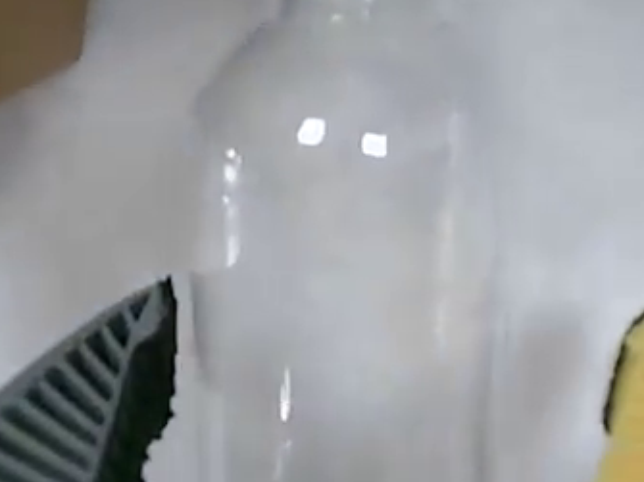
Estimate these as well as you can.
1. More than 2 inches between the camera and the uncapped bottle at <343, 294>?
Yes.
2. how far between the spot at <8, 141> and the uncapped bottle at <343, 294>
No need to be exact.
2 inches.
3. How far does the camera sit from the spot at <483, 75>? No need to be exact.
5 inches.
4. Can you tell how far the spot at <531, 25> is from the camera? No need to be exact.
5 inches.
